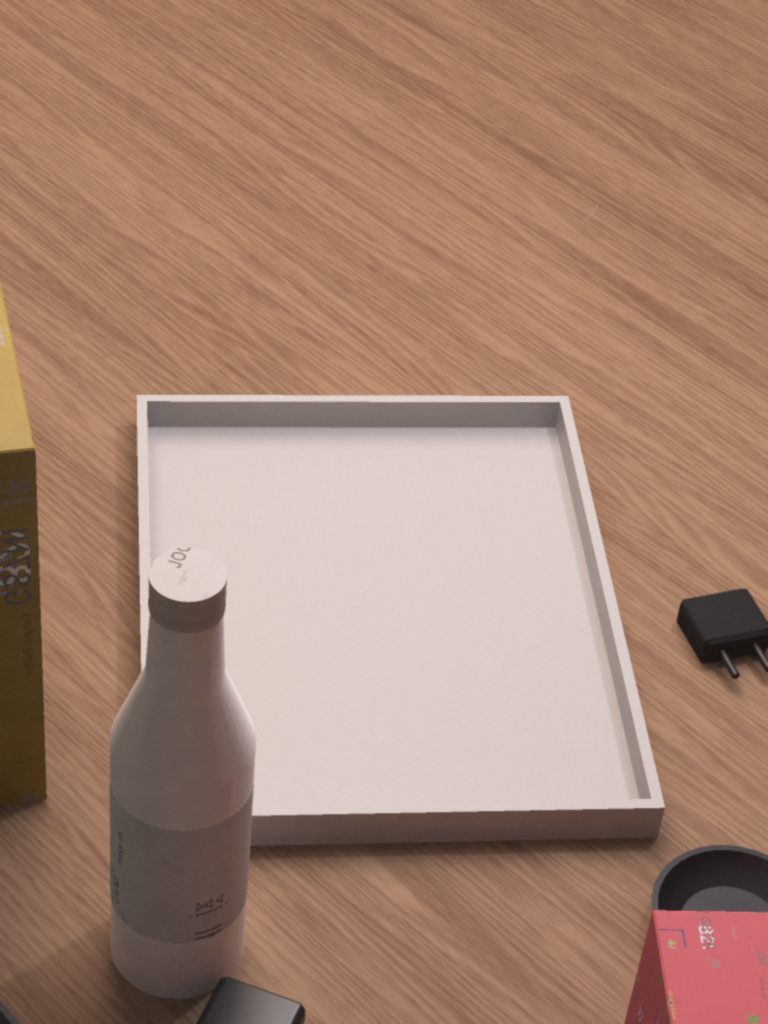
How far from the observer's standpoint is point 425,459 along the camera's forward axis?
1282mm

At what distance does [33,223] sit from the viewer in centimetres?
142.5

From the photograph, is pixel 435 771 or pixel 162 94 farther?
pixel 162 94

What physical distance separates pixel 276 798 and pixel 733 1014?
0.356m

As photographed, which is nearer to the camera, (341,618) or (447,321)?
(341,618)

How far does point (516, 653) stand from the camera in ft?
3.850

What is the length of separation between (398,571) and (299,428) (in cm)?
12.6

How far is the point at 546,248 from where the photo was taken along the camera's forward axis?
1.448m

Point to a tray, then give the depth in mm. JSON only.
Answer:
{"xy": [407, 613], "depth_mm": 1189}

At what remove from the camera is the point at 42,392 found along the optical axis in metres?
1.304

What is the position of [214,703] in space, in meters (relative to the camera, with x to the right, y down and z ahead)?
(-0.067, 0.076, 0.901)

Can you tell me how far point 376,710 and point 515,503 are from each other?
17.9 cm

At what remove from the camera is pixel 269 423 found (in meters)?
1.290

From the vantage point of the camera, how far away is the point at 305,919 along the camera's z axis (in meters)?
1.041

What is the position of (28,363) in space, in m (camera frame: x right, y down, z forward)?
(-0.207, -0.086, 1.322)

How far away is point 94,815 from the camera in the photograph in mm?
1076

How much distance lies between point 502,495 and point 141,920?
38.5 cm

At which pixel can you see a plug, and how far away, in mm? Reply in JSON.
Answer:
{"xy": [724, 628], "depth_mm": 1177}
